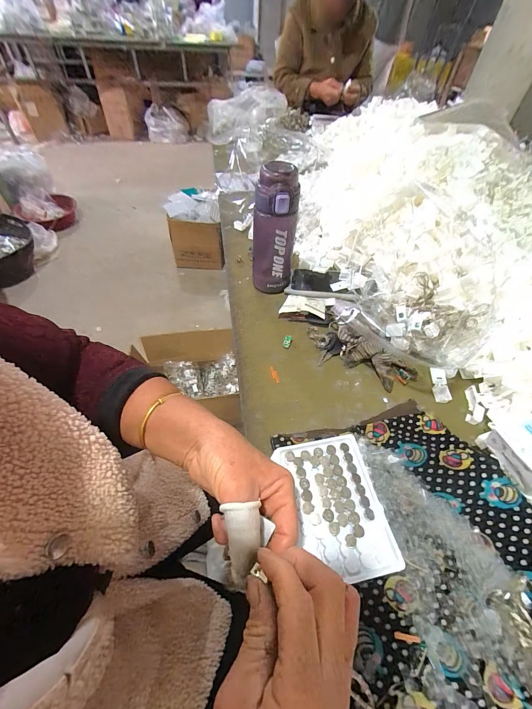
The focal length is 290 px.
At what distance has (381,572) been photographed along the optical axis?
26.0cm

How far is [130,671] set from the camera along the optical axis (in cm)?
29.2

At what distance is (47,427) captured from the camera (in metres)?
0.207

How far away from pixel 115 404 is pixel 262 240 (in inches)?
13.32

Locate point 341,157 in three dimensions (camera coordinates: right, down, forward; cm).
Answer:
(27.1, -70.4, 101.6)

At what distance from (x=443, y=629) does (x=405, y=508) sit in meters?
0.100

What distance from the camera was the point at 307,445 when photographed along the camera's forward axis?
1.074 feet

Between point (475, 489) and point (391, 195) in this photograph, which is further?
point (391, 195)

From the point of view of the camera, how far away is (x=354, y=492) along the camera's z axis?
300 mm

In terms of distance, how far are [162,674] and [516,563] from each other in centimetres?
39.8

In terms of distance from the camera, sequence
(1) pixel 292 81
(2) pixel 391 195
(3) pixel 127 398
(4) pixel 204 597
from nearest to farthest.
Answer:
(3) pixel 127 398
(4) pixel 204 597
(2) pixel 391 195
(1) pixel 292 81

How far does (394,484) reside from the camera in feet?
1.112

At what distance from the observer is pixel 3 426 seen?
189mm

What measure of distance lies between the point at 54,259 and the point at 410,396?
208.2 centimetres

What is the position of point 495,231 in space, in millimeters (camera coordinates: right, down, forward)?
(398, -213, 495)

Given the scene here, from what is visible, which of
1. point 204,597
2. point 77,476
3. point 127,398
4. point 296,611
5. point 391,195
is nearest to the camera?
point 296,611

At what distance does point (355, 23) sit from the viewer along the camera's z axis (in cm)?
119.1

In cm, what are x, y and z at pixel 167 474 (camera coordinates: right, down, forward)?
(-15.7, 19.1, 45.4)

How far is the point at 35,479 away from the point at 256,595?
17.4 centimetres

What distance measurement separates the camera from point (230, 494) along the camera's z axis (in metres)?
0.213

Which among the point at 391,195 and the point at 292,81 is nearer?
the point at 391,195

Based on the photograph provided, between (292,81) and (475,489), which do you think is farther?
(292,81)

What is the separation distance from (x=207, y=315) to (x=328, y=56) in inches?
55.62
